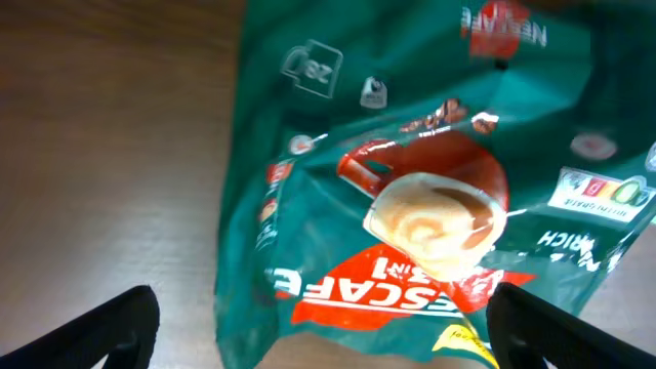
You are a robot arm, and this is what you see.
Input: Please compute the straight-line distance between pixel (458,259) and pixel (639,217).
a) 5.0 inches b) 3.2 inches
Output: b) 3.2 inches
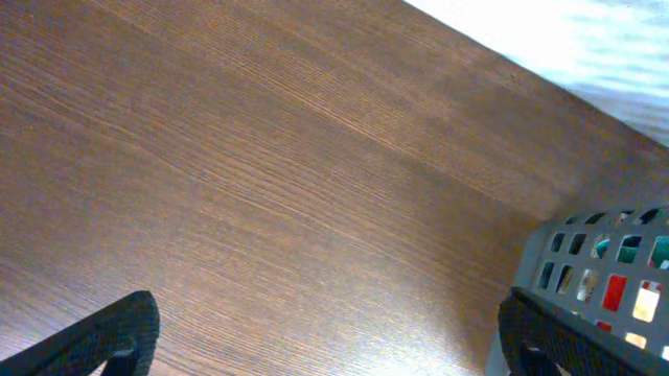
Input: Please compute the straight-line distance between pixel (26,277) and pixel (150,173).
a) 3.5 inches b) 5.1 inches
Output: b) 5.1 inches
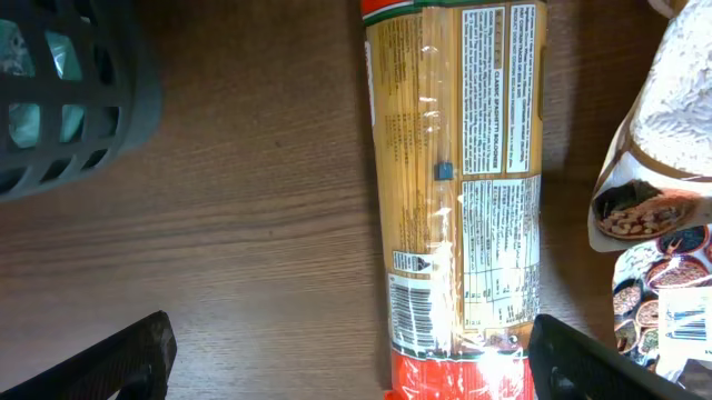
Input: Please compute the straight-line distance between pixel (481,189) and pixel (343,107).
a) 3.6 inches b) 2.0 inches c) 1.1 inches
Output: a) 3.6 inches
